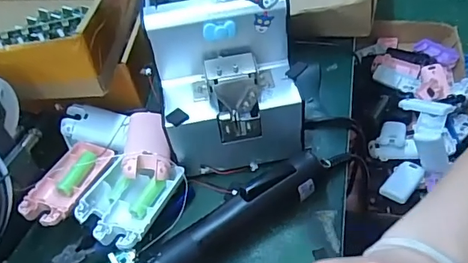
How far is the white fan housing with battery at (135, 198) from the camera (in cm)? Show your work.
Edges: (173, 164), (114, 247)
Physical size ≈ 9.2 cm
Size in pixels = sqrt((173 - 114)^2 + (247 - 164)^2) = 102 px
Focal length ≈ 450 px
Distance from the camera = focal length * physical size / size in pixels = 450 * 9.2 / 102 = 40.6 cm
